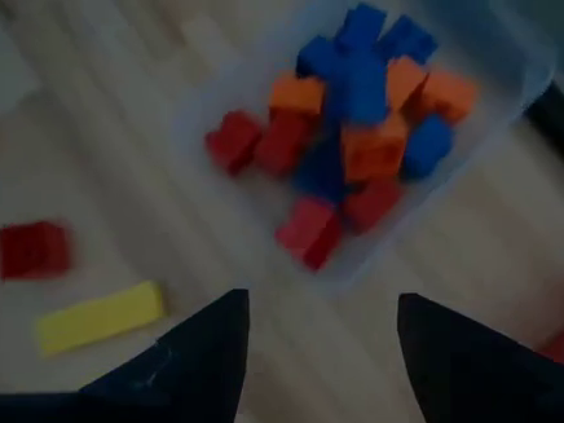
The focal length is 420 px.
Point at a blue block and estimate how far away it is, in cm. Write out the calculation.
Position in the image: (427, 148)
Edges: (401, 176), (446, 123)
Apparent span = sqrt((446 - 401)^2 + (176 - 123)^2) = 70 px
Real span ≈ 4.1 cm
Depth = focal length * real span / apparent span = 420 * 4.1 / 70 = 24.6 cm
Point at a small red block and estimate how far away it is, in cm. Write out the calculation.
Position in the image: (32, 245)
Edges: (30, 224), (36, 278)
Apparent span = sqrt((36 - 30)^2 + (278 - 224)^2) = 54 px
Real span ≈ 3.2 cm
Depth = focal length * real span / apparent span = 420 * 3.2 / 54 = 24.9 cm
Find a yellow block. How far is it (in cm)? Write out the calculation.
Position in the image: (93, 321)
Edges: (37, 338), (159, 299)
Apparent span = sqrt((159 - 37)^2 + (338 - 299)^2) = 128 px
Real span ≈ 7.5 cm
Depth = focal length * real span / apparent span = 420 * 7.5 / 128 = 24.6 cm
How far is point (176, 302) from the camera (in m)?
0.267
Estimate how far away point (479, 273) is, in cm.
27.7
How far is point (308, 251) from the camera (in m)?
0.217
